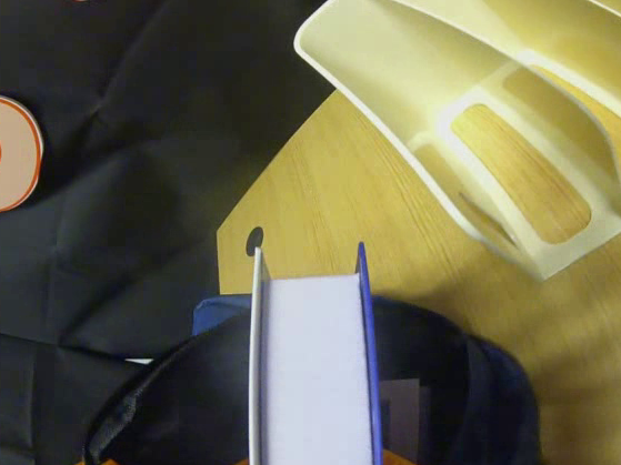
How far is the spot at (257, 452) from where the picture was taken?
8.1 centimeters

Find the distance between the spot at (47, 145) and the camera.
38.8 centimeters

Can you tell me which is farther away, the spot at (263, 162) or the spot at (298, 210)?
the spot at (263, 162)

